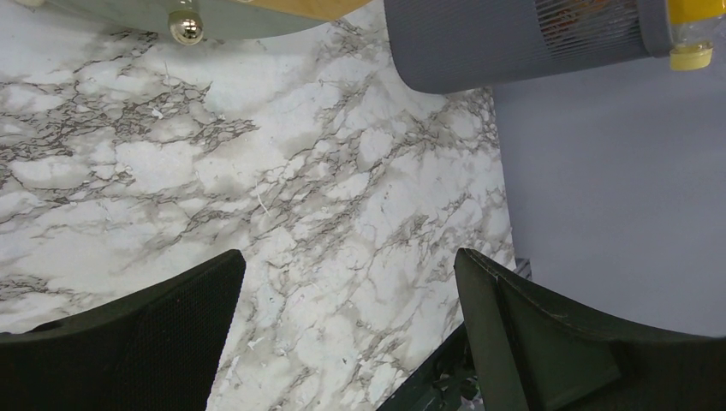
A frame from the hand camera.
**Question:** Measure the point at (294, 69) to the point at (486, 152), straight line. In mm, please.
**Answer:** 456 mm.

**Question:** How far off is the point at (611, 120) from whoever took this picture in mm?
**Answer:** 671 mm.

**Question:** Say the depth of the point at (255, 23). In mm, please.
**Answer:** 289 mm.

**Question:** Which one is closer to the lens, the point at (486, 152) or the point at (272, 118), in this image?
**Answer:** The point at (272, 118).

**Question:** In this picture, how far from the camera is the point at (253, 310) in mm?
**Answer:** 359 mm.

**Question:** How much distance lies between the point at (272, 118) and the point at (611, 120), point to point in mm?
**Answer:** 621 mm.

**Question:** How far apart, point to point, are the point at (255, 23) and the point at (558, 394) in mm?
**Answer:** 309 mm.

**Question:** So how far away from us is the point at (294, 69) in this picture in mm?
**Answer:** 399 mm.

